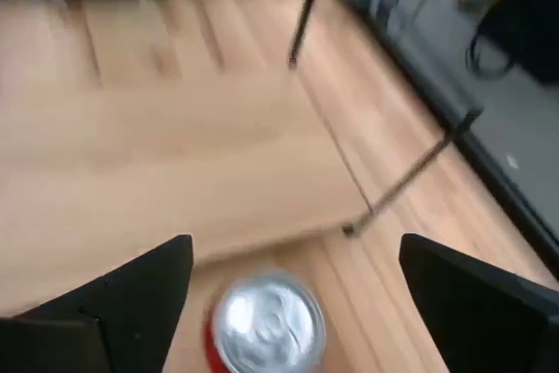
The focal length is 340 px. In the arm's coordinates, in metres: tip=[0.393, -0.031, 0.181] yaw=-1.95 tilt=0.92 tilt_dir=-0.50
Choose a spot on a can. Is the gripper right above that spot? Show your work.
Can: pixel (266, 323)
Going straight down, the gripper lands at: (269, 299)
Gap right in the picture ~ -0.002 m
Gap up in the picture ~ -0.012 m
Picture right, in the arm's axes = (cos(yaw), sin(yaw)) = (cos(-1.95), sin(-1.95)) = (-0.370, -0.929)
Picture up, in the arm's axes = (-sin(yaw), cos(yaw)) = (0.929, -0.370)
Move = gap right * picture right + gap up * picture up = -0.002 * (-0.370, -0.929) + (-0.012) * (0.929, -0.370) = (-0.010, 0.006) m
New position = tip + move = (0.393, -0.031) + (-0.010, 0.006) = (0.383, -0.025) m
Distance to move = sqrt((-0.010)**2 + 0.006**2) = 0.012 m
Lined up (within 0.02 m)? 0.012 < 0.02, so yes
